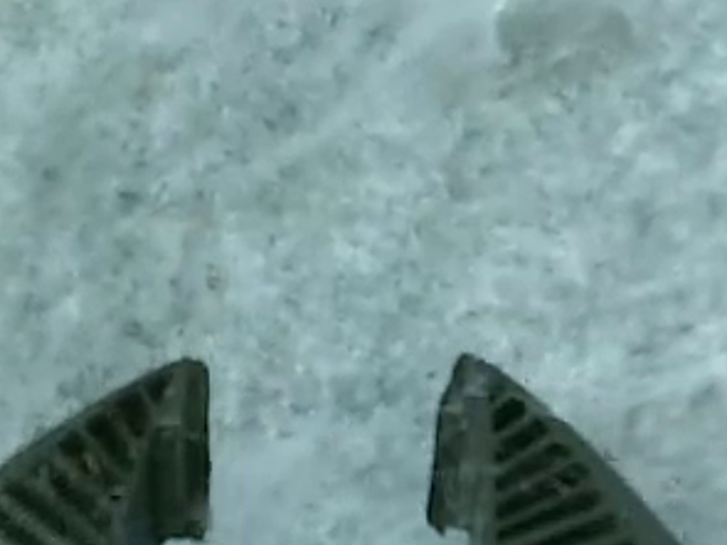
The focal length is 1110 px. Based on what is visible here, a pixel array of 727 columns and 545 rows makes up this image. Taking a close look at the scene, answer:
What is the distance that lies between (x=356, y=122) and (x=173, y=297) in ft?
0.110

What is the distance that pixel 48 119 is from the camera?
148 millimetres

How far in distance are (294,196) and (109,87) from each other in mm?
30

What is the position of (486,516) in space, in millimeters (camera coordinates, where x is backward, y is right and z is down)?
(-105, 11, 22)

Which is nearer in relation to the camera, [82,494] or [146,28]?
[82,494]

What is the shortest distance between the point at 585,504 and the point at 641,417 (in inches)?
1.18

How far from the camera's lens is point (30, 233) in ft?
0.490

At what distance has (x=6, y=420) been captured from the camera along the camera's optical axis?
151 millimetres

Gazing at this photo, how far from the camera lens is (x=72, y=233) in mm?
148

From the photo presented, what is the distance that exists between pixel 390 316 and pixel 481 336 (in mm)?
11

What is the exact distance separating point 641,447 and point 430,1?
59 millimetres

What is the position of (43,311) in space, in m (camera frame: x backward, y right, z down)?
(-0.150, -0.044, 0.005)

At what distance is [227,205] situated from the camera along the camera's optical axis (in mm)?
143

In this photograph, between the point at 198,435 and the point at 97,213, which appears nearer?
the point at 198,435

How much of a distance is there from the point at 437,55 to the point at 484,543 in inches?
2.44

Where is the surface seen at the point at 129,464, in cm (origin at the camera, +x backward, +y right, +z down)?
(-11.0, -2.3, 1.9)

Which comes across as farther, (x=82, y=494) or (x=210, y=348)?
(x=210, y=348)

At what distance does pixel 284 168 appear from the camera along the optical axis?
0.465 feet

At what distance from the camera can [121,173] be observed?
146mm

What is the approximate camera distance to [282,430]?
5.67 inches

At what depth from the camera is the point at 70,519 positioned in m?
0.100
